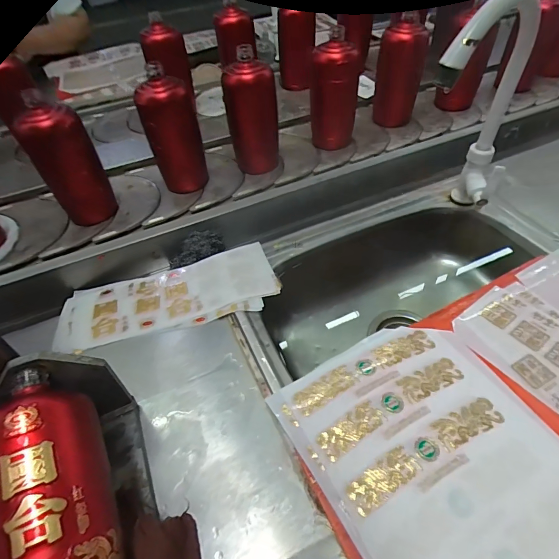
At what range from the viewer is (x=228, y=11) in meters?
0.762

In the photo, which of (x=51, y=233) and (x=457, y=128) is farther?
(x=457, y=128)

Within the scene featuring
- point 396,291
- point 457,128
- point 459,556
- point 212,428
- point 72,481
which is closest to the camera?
point 72,481

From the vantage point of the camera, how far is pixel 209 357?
43.7 centimetres

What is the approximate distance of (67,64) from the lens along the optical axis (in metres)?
1.074

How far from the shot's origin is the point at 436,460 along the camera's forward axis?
338mm

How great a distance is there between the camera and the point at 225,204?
608mm

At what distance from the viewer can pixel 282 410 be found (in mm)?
385

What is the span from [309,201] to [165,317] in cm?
30.9

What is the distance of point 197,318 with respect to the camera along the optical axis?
1.576ft

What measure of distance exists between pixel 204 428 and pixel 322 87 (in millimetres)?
553

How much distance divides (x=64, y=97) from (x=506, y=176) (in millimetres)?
1039

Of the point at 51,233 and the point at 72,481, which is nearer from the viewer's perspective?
the point at 72,481

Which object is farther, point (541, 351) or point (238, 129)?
point (238, 129)

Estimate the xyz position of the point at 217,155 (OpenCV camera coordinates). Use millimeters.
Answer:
(-120, -239, 707)

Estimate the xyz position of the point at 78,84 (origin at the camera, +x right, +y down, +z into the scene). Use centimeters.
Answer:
(-60.0, -58.1, 109.7)

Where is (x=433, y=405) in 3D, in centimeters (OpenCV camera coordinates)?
(15.5, 12.8, 37.1)

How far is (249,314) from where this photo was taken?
477 mm

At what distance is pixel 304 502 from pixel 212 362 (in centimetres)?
17.7

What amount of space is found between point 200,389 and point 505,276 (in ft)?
1.377

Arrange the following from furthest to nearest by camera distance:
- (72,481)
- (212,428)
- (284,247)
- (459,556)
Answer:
1. (284,247)
2. (212,428)
3. (459,556)
4. (72,481)

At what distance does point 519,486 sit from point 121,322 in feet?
1.512

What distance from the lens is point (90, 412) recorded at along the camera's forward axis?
11.90 inches
